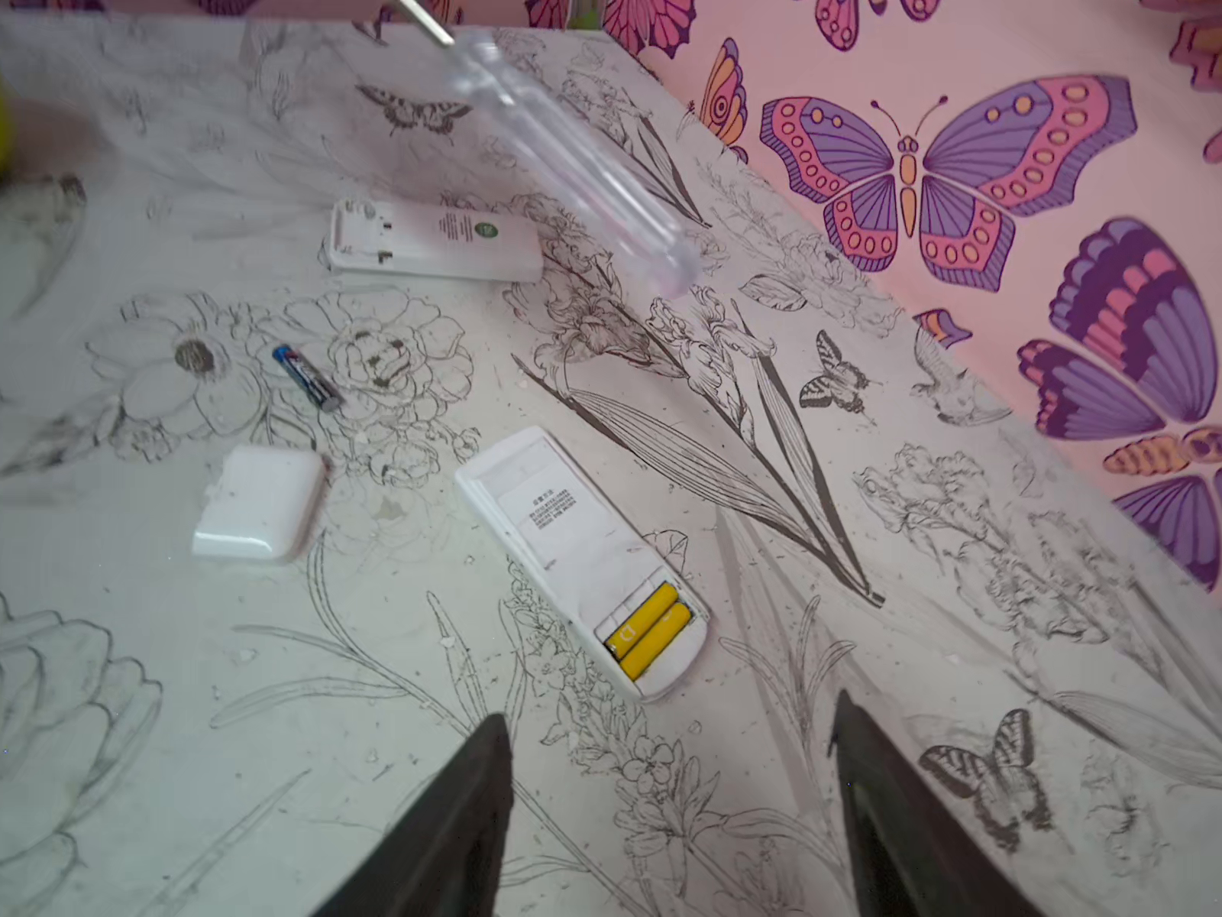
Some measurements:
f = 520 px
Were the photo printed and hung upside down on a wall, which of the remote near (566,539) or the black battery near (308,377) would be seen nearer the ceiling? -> The remote
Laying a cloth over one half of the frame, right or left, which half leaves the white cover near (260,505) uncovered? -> Right
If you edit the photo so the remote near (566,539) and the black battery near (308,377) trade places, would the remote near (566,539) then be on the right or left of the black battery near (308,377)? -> Left
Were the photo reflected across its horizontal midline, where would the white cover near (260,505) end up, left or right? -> Left
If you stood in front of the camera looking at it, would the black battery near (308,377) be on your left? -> No
